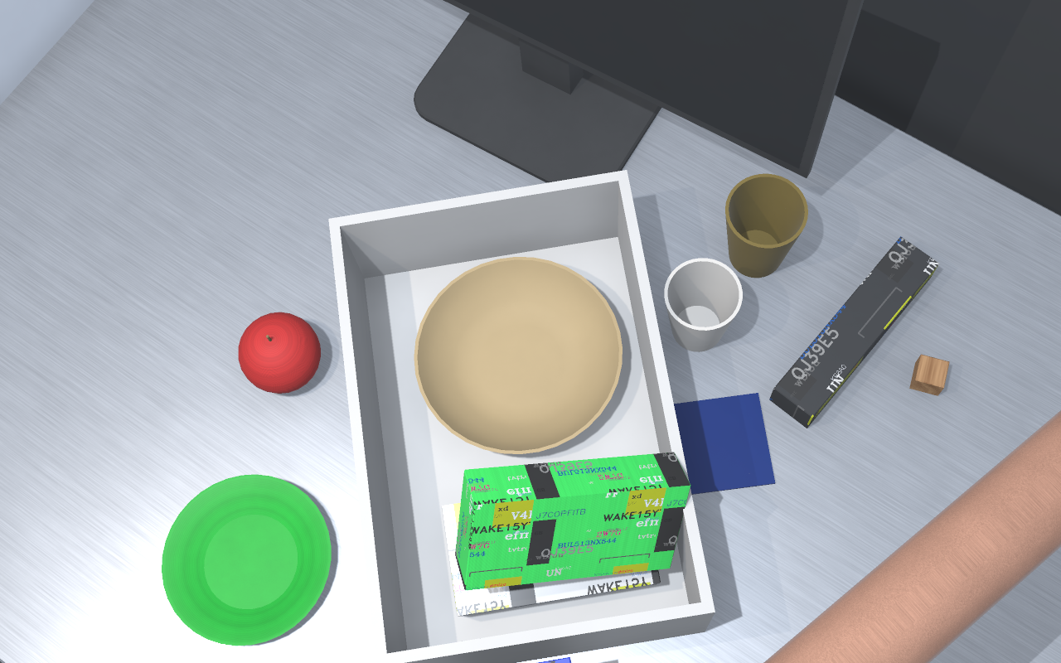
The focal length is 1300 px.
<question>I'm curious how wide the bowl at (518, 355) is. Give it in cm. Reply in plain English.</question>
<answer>The physical width of the bowl at (518, 355) comes out to 18.5 cm.</answer>
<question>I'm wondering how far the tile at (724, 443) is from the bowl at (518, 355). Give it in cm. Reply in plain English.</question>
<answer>The distance separating the bowl at (518, 355) and the tile at (724, 443) is roughly 20.2 cm.</answer>
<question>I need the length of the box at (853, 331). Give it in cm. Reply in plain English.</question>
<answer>The maximum extent of the box at (853, 331) is roughly 19.2 cm.</answer>
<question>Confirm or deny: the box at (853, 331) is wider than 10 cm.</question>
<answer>no</answer>
